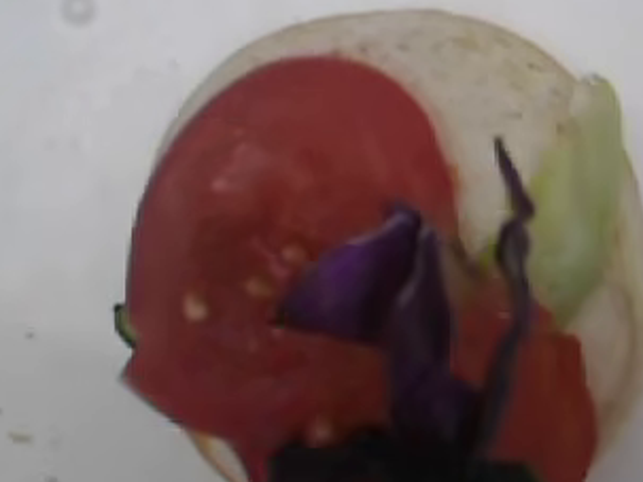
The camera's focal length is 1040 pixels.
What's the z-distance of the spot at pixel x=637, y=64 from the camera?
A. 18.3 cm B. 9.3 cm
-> A
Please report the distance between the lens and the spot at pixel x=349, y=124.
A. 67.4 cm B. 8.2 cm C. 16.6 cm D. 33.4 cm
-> C
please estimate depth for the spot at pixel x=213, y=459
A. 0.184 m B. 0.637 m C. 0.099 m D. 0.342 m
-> A
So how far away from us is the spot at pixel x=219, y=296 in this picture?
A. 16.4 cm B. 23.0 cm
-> A
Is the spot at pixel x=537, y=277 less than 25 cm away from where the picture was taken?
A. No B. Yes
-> B
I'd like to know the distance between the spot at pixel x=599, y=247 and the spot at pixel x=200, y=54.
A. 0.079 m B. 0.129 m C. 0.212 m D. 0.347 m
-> A
